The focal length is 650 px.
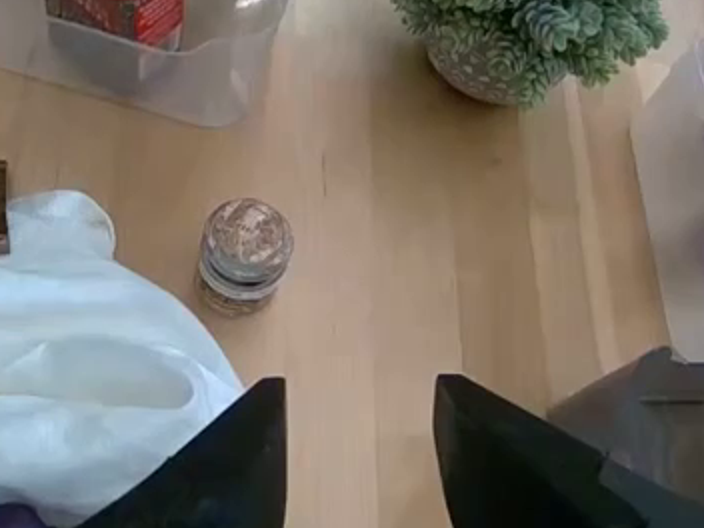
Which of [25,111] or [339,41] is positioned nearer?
[25,111]

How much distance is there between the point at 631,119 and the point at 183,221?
11.90 inches

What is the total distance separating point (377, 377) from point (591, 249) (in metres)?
0.159

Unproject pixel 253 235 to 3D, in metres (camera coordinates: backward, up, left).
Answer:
(-0.280, 0.012, 0.043)

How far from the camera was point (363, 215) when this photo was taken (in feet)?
1.198

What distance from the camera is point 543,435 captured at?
81 mm

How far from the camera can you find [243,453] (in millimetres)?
74

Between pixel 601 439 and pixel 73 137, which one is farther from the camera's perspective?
pixel 73 137

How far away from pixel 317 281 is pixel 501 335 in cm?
10.4

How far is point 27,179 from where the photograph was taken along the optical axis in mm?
319

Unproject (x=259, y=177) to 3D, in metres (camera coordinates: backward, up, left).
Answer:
(-0.357, 0.047, 0.052)

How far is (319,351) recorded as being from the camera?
1.070 ft

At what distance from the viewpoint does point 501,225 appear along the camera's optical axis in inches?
15.23

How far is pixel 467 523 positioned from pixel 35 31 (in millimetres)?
318

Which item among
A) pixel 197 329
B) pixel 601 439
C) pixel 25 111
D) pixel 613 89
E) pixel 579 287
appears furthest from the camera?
pixel 613 89

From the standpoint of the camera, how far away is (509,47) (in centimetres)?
33.8

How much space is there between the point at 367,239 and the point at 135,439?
0.179 meters

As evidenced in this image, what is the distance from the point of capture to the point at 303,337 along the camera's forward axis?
32.7cm

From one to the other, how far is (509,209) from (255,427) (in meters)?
0.332

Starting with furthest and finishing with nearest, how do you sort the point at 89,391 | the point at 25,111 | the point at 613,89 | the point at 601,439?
the point at 613,89
the point at 25,111
the point at 601,439
the point at 89,391

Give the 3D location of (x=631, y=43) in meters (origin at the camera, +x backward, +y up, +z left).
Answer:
(-0.341, 0.109, -0.137)

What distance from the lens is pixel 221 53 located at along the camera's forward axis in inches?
12.27

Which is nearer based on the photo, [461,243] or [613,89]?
[461,243]
